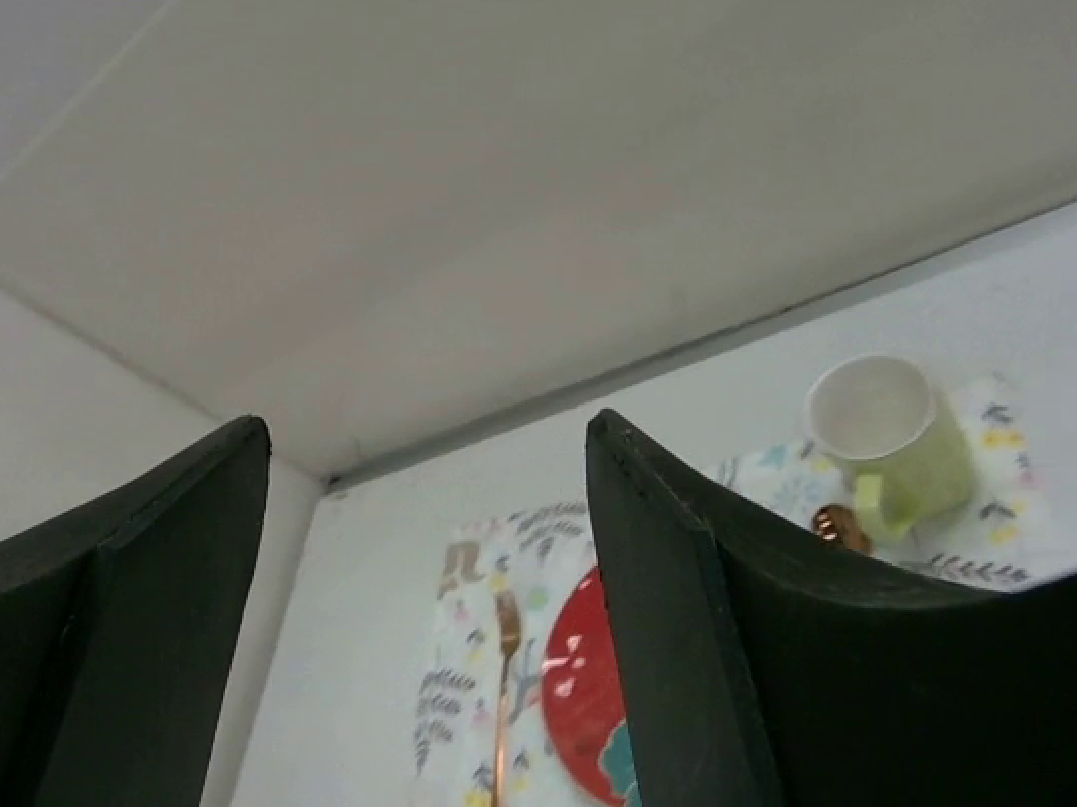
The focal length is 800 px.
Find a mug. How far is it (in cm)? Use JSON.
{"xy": [880, 419], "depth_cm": 53.5}
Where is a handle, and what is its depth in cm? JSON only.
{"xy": [872, 516], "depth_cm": 48.6}
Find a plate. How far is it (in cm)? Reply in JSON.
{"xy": [580, 671], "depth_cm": 65.6}
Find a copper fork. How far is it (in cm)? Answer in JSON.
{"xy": [510, 614], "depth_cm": 75.9}
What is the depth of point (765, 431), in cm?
68.8
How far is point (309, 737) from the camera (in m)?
0.852
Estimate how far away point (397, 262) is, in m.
0.812
